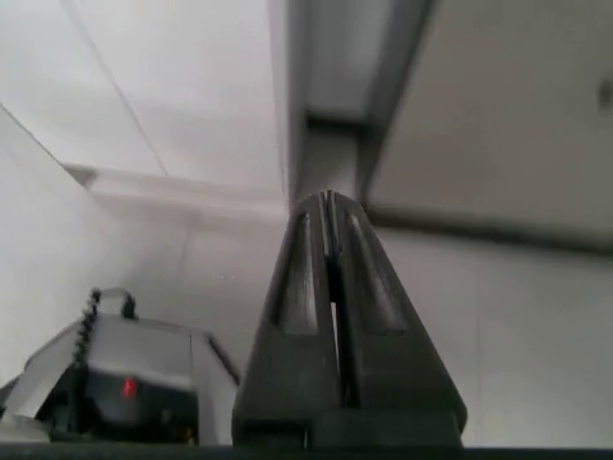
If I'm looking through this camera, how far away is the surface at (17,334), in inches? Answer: The surface at (17,334) sits about 40.4 in away.
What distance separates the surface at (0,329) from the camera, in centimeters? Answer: I'd say 102.7 cm.
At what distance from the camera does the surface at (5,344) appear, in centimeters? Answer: The camera is 101.6 cm from the surface at (5,344).
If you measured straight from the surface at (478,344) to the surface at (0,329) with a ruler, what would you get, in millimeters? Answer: ~1213 mm
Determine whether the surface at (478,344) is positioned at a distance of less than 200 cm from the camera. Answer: yes
